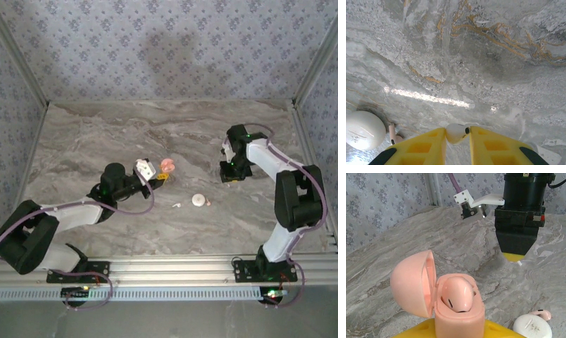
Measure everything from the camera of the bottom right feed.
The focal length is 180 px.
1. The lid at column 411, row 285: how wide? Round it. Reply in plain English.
About 2 cm.
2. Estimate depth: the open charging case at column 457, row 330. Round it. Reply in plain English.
Estimated at 6 cm.
